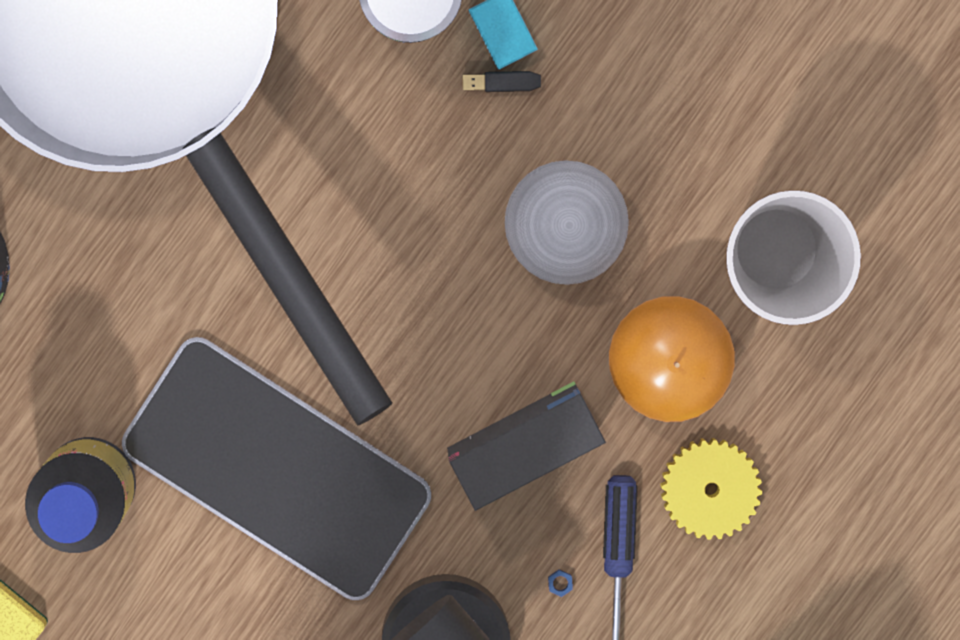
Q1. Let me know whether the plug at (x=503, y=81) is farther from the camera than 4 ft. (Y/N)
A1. Y

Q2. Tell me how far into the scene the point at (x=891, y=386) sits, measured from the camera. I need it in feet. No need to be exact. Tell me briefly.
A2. In camera coordinates, the point at (x=891, y=386) has a depth of 7 ft.

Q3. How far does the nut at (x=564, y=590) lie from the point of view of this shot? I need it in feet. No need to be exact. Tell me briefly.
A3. The nut at (x=564, y=590) appears at a camera distance of 7 ft.

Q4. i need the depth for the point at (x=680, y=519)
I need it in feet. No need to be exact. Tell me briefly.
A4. The camera is separated from the point at (x=680, y=519) by 7 ft.

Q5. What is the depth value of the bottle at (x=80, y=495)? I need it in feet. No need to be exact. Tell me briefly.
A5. The distance between the lens and the bottle at (x=80, y=495) is 6 ft.

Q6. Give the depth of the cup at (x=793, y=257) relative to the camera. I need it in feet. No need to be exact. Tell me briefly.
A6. The range from the camera to the cup at (x=793, y=257) is 7 ft.

